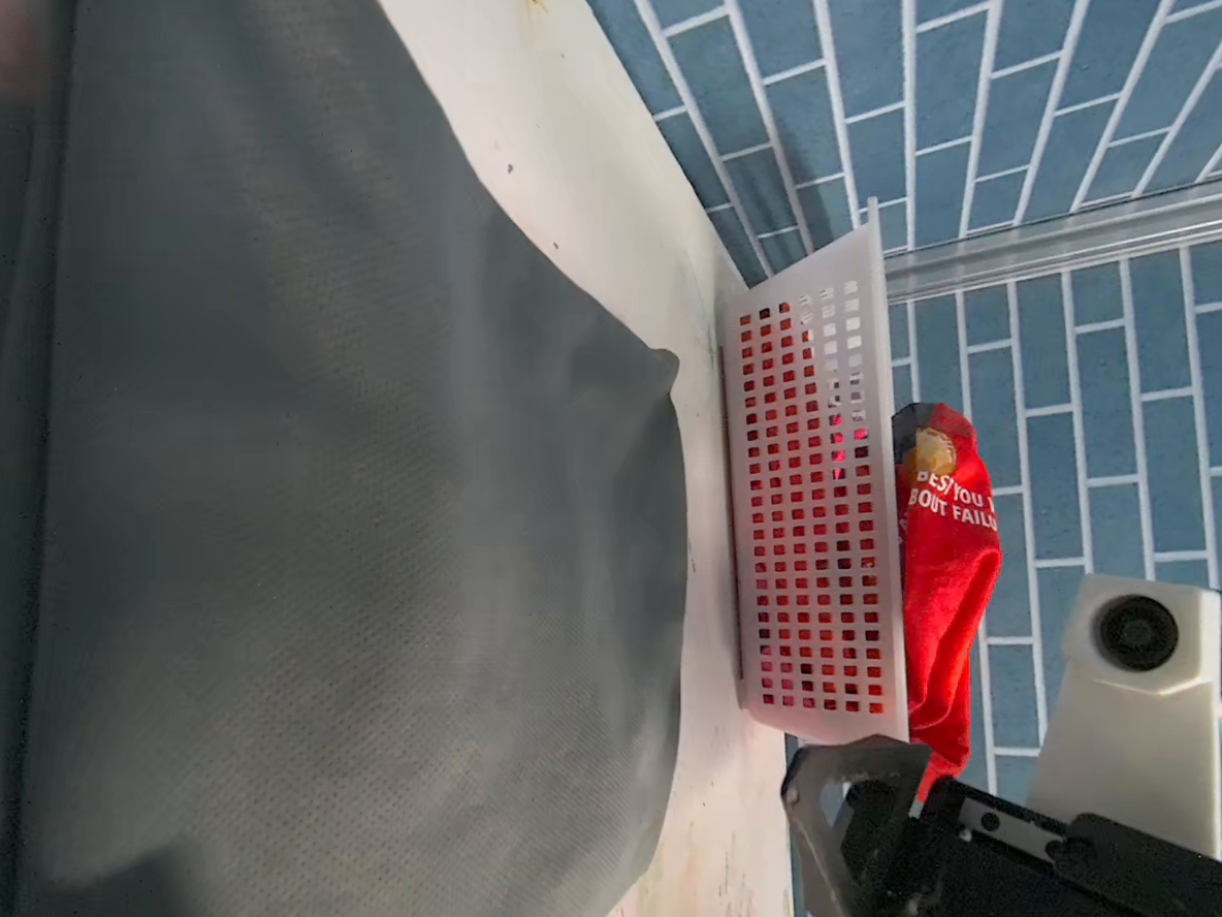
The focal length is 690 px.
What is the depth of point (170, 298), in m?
0.112
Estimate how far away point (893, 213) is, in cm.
60.2
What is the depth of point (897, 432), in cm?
45.0
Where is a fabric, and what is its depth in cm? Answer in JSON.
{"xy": [952, 548], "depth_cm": 41.2}
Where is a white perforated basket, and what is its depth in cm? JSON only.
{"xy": [807, 364], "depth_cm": 45.6}
